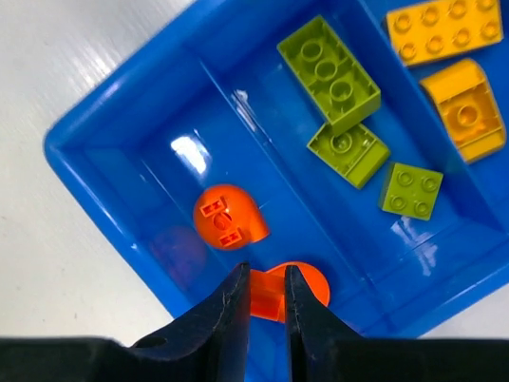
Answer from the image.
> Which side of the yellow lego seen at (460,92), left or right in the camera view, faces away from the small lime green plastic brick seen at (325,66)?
right
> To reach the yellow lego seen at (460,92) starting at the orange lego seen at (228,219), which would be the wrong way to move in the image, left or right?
left
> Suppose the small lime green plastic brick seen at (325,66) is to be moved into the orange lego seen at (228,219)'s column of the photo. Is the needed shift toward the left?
yes
